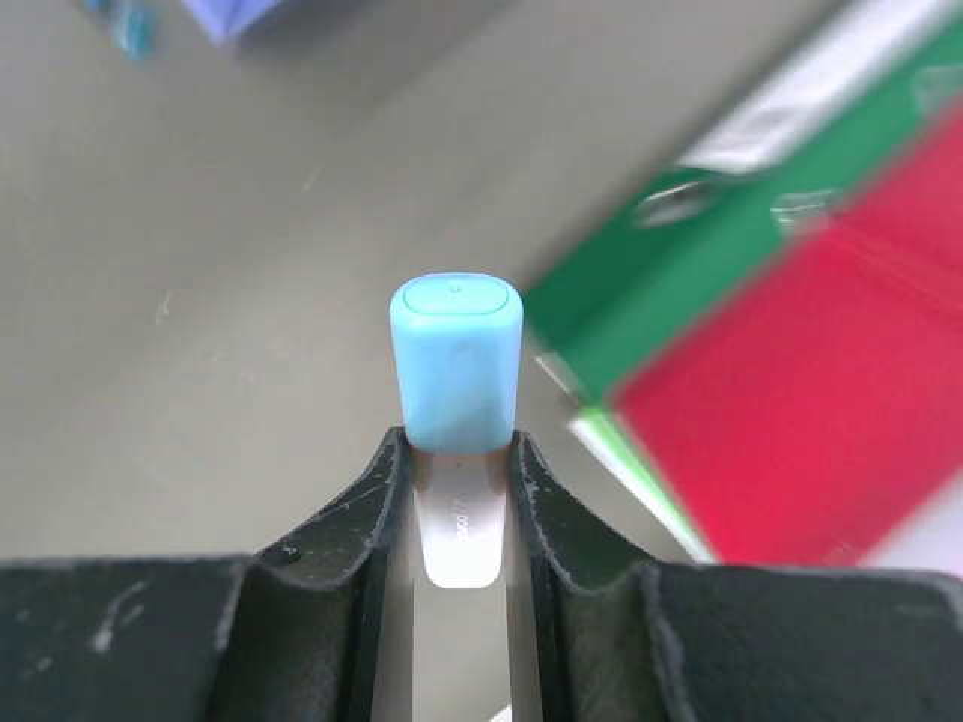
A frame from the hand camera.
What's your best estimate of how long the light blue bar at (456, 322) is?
Around 1.5 inches.
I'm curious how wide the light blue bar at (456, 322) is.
Around 0.9 inches.
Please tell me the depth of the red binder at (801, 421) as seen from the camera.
Around 12.2 inches.
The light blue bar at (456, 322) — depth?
Around 4.1 inches.
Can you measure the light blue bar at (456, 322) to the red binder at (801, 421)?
Around 10.7 inches.
